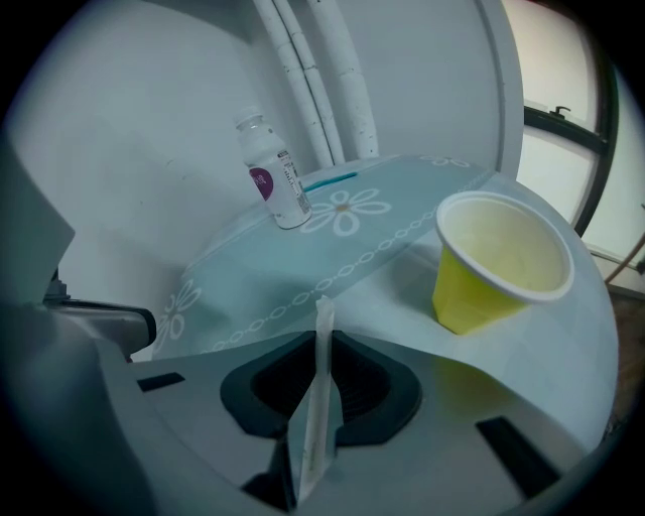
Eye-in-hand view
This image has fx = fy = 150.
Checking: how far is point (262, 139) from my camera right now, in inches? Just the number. 6.5
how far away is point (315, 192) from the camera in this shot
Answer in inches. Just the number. 13.8
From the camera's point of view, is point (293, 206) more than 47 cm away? Nope
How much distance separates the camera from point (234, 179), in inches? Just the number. 21.4
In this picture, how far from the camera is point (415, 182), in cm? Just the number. 24.9
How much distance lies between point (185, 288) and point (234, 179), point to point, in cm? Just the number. 50.0
